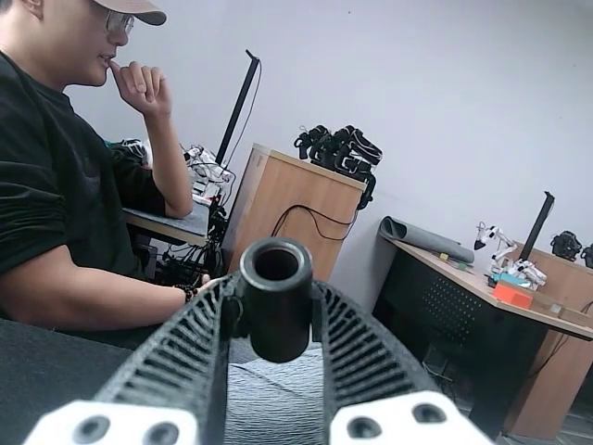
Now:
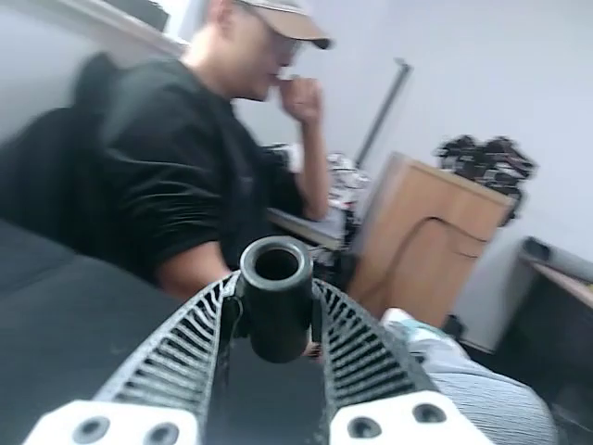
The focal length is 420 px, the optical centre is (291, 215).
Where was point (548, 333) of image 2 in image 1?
[409, 300]
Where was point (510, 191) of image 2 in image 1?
[365, 176]
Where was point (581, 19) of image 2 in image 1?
[412, 19]
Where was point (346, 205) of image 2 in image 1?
[210, 200]
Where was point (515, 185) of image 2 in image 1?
[369, 171]
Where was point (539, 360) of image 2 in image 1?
[404, 325]
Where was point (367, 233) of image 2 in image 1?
[235, 226]
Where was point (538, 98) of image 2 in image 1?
[382, 92]
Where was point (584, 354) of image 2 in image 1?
[439, 314]
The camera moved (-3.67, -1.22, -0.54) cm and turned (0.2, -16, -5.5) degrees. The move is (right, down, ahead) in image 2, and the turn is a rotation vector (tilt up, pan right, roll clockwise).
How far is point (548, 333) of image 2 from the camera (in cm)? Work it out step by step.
Same point in image 1: (409, 300)
Lens distortion: small
Corrected for the turn = (409, 300) rotated by (-0.2, 16, 5.5) degrees = (540, 331)
Shift in x = 540 − 548 = -8 px, too small to triangulate
Depth ≈ 197.2 cm
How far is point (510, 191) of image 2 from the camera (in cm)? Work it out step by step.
Same point in image 1: (365, 176)
Lens distortion: small
Corrected for the turn = (365, 176) rotated by (-0.2, 16, 5.5) degrees = (499, 188)
Shift in x = 499 − 510 = -11 px
Pixels from centre = 499 − 291 = 208 px
Depth = (focal length × move right − pixels from centre × move ahead) ÷ shift = (420 × (-3.67) − 208 × (-0.54)) ÷ (-11) = (-1541.4 − (-112.32)) ÷ (-11) = -1429.08 ÷ (-11) = 129.9 cm
